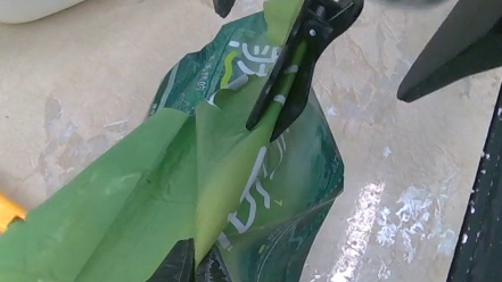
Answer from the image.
<question>how far till the fingertips are even with the green bag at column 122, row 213
(A) 0.017 meters
(B) 0.029 meters</question>
<answer>(B) 0.029 meters</answer>
<question>Fingertips to the black clip, what's the distance?
(A) 0.095 meters
(B) 0.066 meters</question>
<answer>(A) 0.095 meters</answer>
<question>Can you confirm the green bag lies to the right of the end effector?
(A) Yes
(B) No</question>
<answer>(B) No</answer>
